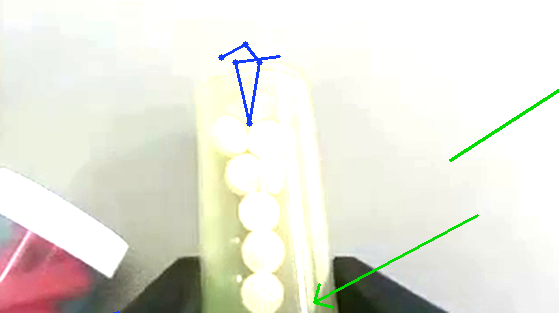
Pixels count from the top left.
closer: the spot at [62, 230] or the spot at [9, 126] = The spot at [62, 230].
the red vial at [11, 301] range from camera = 83mm.
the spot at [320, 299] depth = 91mm.
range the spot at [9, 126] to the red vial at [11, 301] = 49mm.
